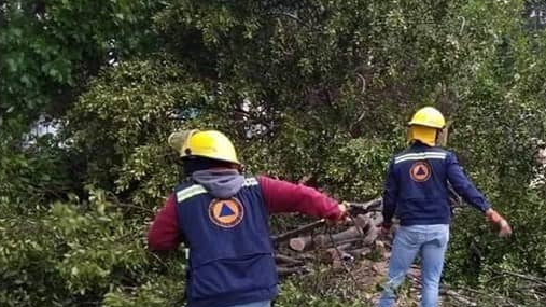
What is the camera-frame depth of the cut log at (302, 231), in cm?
423.6
